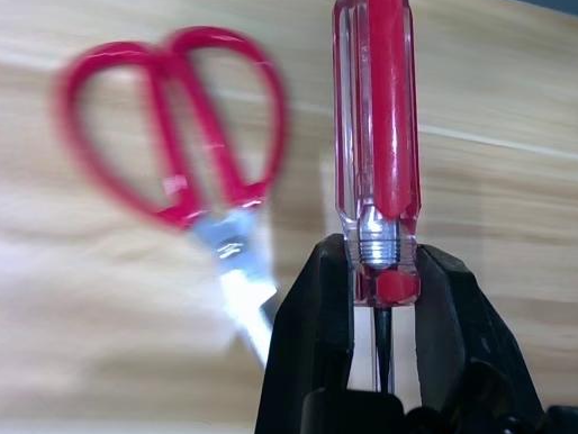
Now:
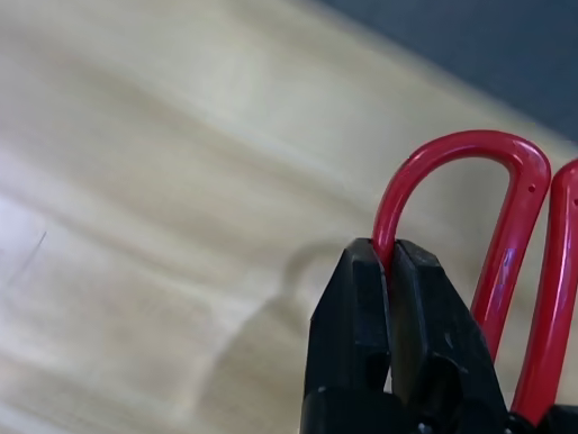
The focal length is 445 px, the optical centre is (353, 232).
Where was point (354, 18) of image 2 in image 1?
out of view
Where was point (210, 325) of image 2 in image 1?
out of view
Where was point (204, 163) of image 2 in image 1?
out of view
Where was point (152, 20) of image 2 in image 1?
out of view
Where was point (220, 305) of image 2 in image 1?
out of view
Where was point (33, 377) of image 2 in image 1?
out of view
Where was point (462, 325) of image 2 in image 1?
on the gripper
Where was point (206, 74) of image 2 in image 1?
out of view
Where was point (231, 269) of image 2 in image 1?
out of view
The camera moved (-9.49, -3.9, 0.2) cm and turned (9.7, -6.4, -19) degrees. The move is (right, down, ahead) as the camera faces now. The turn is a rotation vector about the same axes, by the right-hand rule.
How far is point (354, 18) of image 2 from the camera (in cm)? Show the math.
Same point in image 1: out of view, so can't triangulate
Estimated depth ≈ 24.5 cm
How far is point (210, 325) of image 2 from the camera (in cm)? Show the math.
Same point in image 1: out of view, so can't triangulate
Estimated depth ≈ 17.0 cm
